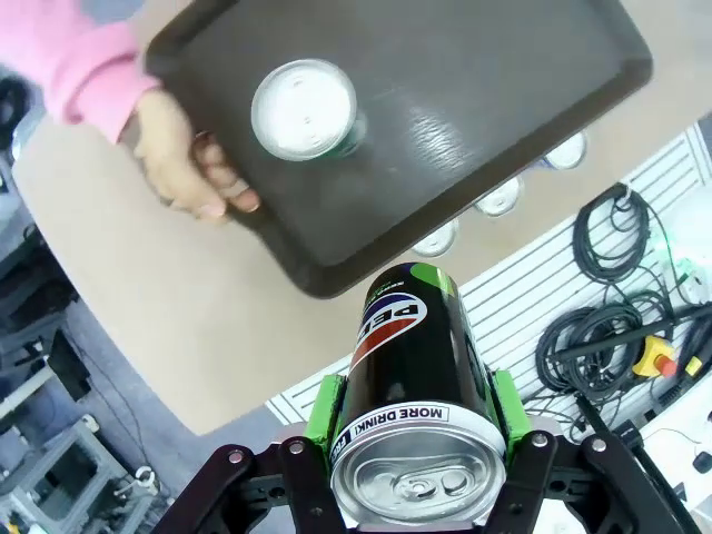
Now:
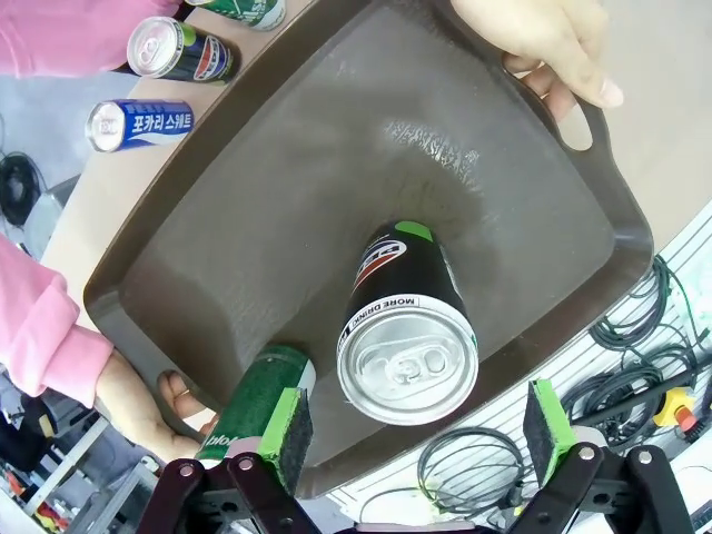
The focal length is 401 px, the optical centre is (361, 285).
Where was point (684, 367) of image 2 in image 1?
[661, 317]
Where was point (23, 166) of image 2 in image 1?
[18, 93]
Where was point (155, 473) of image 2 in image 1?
[95, 433]
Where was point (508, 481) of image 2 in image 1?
hidden
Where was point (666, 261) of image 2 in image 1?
[647, 203]
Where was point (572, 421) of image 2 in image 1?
[556, 355]
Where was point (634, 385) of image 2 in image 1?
[615, 324]
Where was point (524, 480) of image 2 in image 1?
hidden
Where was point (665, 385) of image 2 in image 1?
[645, 329]
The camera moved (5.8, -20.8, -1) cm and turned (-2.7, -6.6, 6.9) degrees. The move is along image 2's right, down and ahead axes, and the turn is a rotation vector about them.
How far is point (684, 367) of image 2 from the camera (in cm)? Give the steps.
In image 1: (661, 317)
Lens distortion: too large to triangulate
Depth ~ 61.7 cm
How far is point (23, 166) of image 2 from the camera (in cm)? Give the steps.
In image 1: (18, 93)
Lens distortion: too large to triangulate
Depth ~ 144.5 cm
